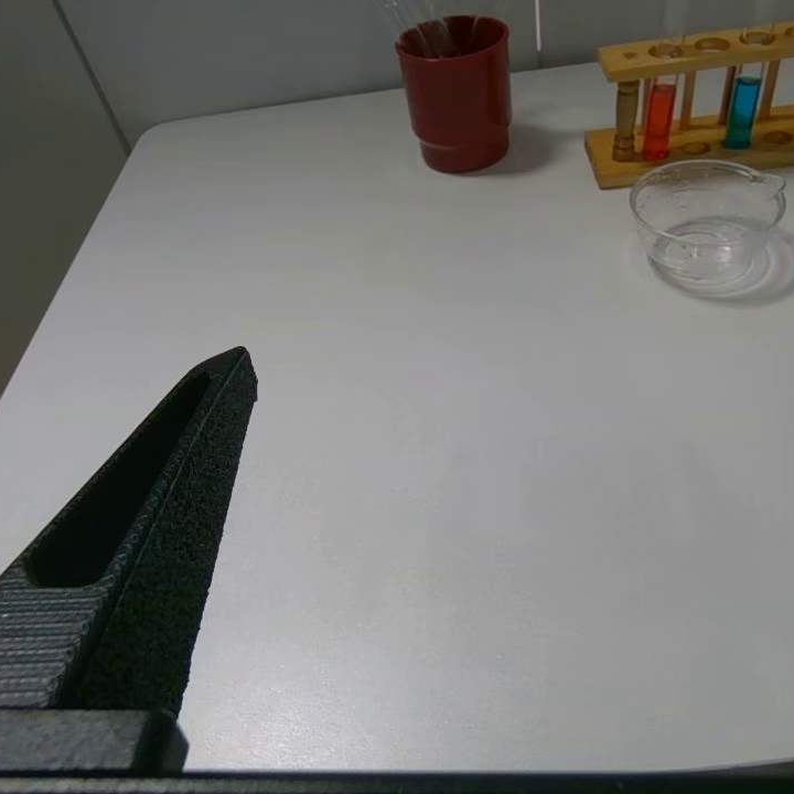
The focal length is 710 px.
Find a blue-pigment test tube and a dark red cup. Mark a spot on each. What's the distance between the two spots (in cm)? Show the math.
Blue-pigment test tube: pixel (746, 84), depth: about 46.8 cm
Dark red cup: pixel (457, 86), depth: about 49.2 cm
Difference across the image: about 19.2 cm
Depth difference = 49.2 - 46.8 = 2.4 cm
Total distance = sqrt(difference across the image^2 + depth difference^2) = sqrt(19.2^2 + 2.4^2) = 19.3 cm
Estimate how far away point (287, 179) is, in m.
0.571
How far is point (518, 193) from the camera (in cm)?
51.4
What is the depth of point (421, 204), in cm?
51.8
